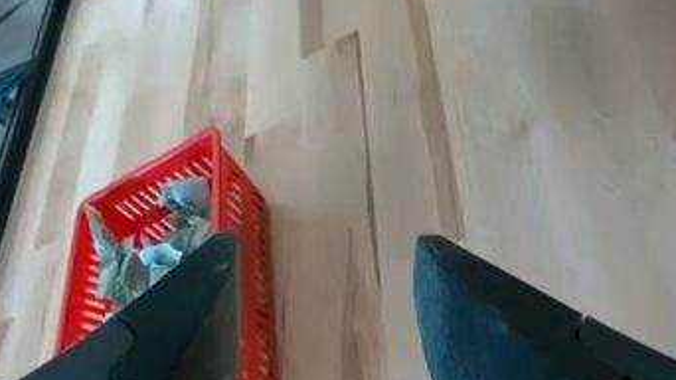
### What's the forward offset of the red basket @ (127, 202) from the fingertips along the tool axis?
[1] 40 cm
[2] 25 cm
[2]

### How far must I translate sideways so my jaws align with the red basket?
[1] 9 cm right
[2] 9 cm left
[2]

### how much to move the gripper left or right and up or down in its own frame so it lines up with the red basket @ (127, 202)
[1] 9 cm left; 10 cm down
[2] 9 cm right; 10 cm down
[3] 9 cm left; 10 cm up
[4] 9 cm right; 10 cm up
[1]

